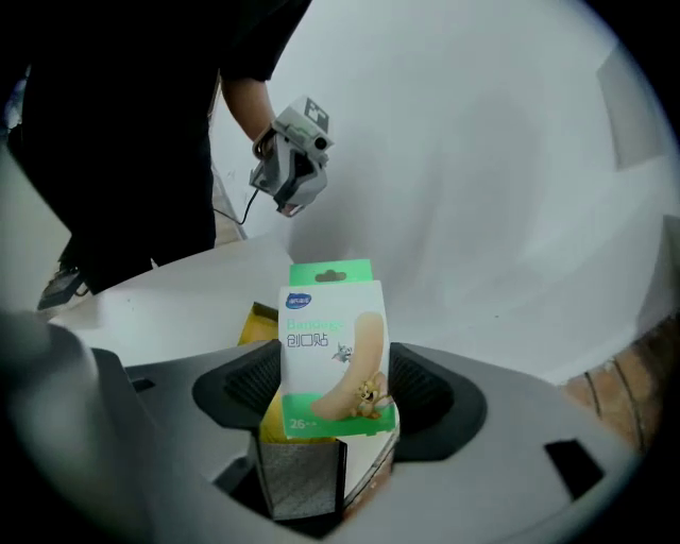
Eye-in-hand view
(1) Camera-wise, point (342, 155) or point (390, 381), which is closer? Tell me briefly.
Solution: Point (390, 381) is closest.
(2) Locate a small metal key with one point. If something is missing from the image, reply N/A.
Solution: N/A
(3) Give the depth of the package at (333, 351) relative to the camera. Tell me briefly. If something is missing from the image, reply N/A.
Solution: 0.088 m, roughly.
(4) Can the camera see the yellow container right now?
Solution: yes
